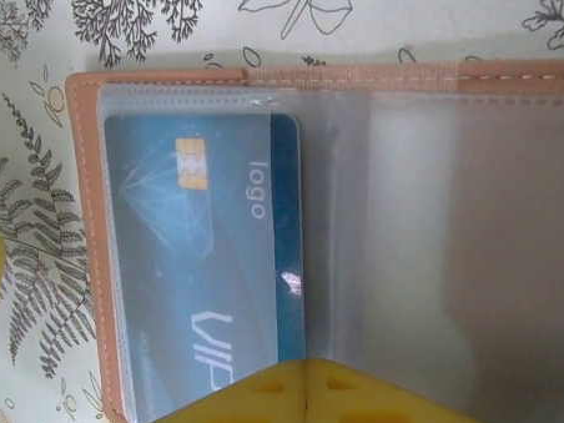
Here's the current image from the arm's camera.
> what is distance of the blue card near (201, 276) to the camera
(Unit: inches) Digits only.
5
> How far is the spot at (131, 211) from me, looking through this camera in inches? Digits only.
5
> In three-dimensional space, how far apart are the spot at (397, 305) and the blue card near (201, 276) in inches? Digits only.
2
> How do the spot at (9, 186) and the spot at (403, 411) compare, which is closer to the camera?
spot at (403, 411)
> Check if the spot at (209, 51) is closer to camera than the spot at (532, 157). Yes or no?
no
